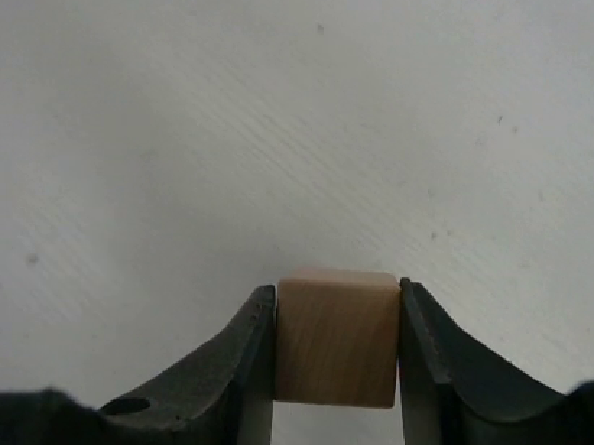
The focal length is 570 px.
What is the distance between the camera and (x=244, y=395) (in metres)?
0.093

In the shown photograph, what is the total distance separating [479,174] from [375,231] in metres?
0.052

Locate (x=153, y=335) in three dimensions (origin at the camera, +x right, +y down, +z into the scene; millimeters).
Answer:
(-58, 46, 238)

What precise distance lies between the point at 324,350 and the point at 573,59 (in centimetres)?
18.5

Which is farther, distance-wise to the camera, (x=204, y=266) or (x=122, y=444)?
(x=204, y=266)

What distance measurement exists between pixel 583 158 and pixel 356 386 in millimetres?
159

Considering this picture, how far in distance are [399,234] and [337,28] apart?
9.5 centimetres

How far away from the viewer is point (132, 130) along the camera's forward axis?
9.81 inches

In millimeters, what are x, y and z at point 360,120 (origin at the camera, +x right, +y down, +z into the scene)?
(28, -44, 244)

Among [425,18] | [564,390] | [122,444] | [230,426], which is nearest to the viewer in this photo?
[122,444]

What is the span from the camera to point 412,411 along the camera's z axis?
112 millimetres

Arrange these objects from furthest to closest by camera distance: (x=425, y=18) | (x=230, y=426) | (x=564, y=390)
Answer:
(x=425, y=18), (x=564, y=390), (x=230, y=426)

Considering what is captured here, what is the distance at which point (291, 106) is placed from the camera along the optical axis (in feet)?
0.809

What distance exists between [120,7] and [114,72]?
30mm

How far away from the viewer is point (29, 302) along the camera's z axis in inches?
9.55

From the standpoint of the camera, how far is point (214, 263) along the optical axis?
0.788 ft

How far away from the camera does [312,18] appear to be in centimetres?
25.1

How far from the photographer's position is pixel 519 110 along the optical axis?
24.1cm

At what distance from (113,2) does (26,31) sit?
4.0cm

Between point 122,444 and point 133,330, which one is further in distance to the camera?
point 133,330

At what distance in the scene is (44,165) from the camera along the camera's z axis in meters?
0.249

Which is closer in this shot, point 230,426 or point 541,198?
point 230,426

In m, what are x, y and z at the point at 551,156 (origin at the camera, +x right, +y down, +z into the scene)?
(0.110, -0.029, 0.238)
